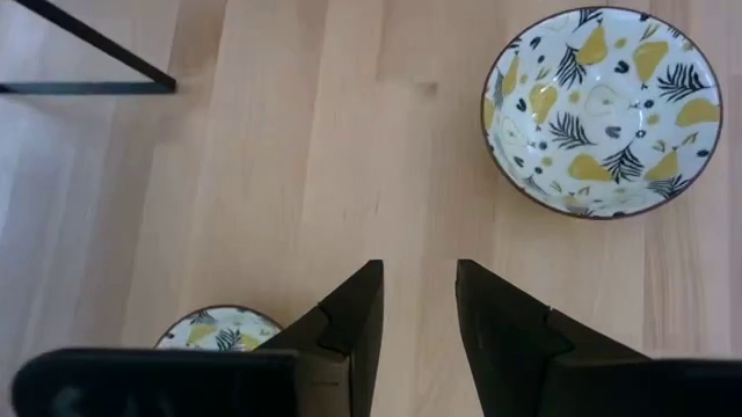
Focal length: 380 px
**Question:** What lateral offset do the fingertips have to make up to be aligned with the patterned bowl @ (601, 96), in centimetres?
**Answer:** right 13.8 cm

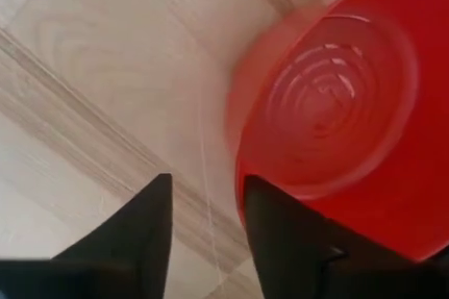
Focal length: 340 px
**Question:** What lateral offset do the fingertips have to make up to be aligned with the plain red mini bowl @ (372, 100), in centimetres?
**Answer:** right 7.6 cm

